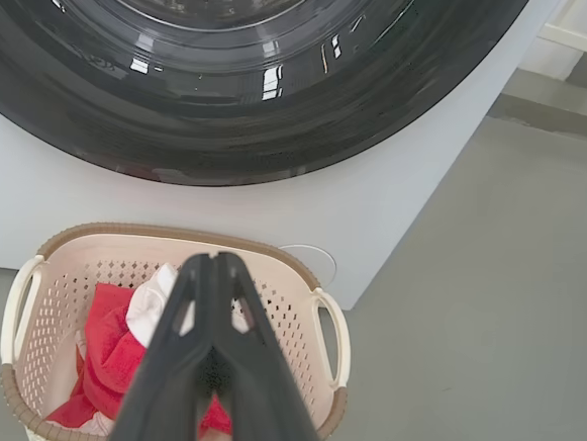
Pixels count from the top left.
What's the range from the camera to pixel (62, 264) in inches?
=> 17.9 in
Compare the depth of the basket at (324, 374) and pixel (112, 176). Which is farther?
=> The basket at (324, 374)
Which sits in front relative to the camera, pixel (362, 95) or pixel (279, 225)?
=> Pixel (362, 95)
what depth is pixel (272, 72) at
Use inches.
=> 16.7 in
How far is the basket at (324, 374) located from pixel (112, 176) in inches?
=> 12.1 in
